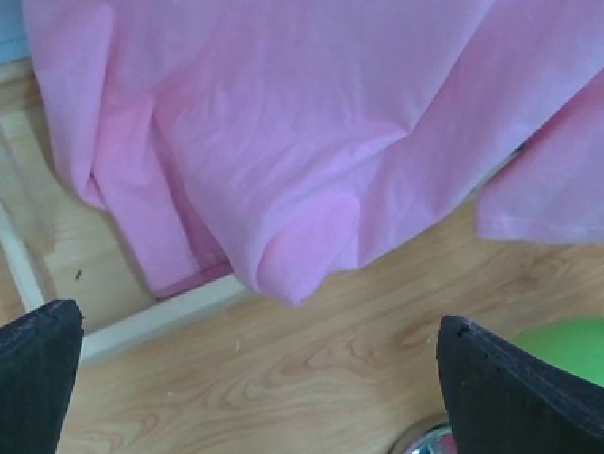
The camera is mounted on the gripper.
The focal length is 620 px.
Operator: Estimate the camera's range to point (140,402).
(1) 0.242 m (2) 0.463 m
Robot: 2
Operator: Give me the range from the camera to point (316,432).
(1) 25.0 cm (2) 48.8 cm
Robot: 2
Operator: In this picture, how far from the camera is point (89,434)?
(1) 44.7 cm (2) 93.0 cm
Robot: 1
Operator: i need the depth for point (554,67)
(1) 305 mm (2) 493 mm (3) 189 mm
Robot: 1
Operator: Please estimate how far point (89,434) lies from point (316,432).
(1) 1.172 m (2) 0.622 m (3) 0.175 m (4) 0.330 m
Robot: 3
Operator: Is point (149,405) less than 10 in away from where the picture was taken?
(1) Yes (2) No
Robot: 2
